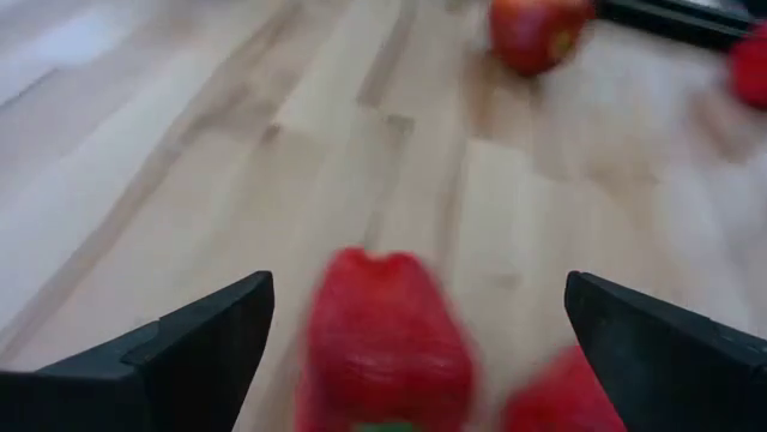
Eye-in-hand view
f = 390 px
For a straight-on approach to the wrinkled red toy pepper @ 387,367, what lateral and vertical repositioning does the gripper need first? Report lengths in inches. Leave out the unit. Use signs: + is right and up. -> (-0.4, -1.0)
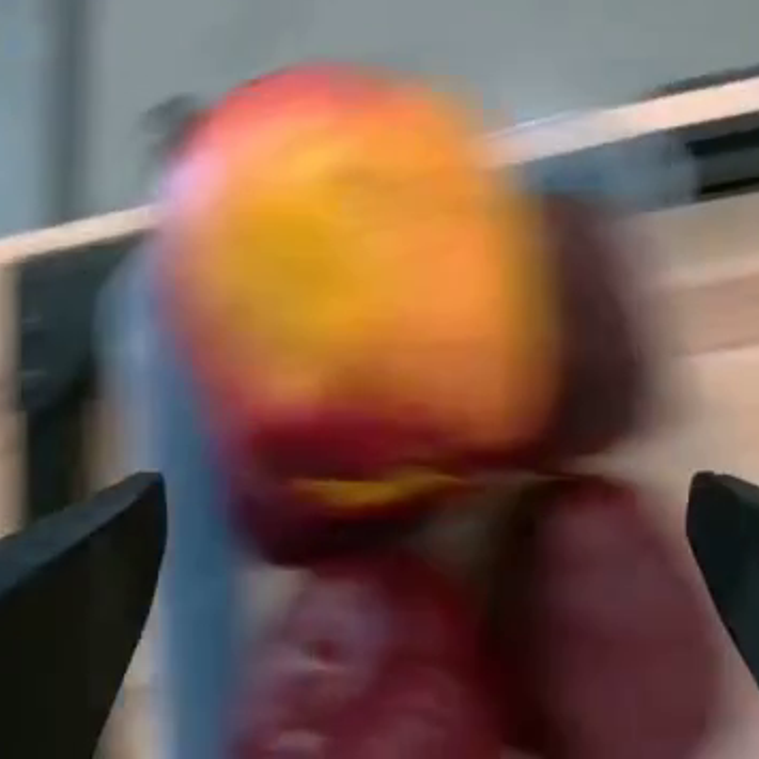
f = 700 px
For a straight-on approach to the fruit @ 370,685, what lateral and vertical repositioning does the gripper need first? Report lengths in inches. Leave out the unit. Count right and up as positive. -> (-0.4, -2.4)
